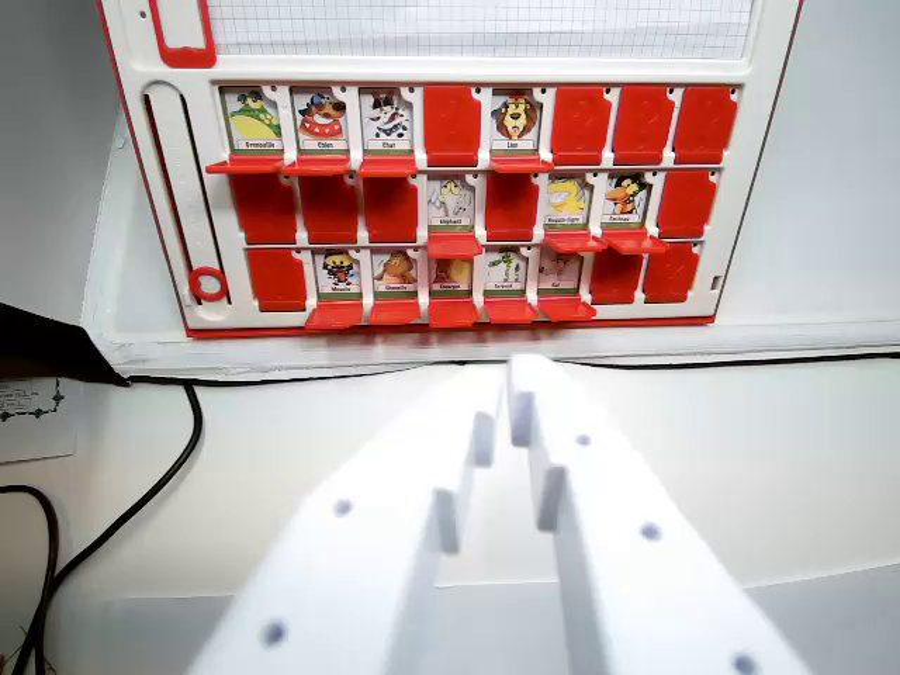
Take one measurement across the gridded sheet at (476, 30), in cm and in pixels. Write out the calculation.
Physical span: about 24.6 cm
Endpoints: (214, 30), (747, 30)
Apparent span = 747 - 214 = 533 px
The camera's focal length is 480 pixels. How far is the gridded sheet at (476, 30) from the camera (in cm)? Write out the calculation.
Distance = focal length * physical span / apparent span = 480 * 24.6 / 533 = 22.2 cm
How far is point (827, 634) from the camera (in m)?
0.255
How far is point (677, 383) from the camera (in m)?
0.310
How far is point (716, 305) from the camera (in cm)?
29.7
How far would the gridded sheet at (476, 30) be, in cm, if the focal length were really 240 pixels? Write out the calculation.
Distance = focal length * physical span / apparent span = 240 * 24.6 / 533 = 11.1 cm
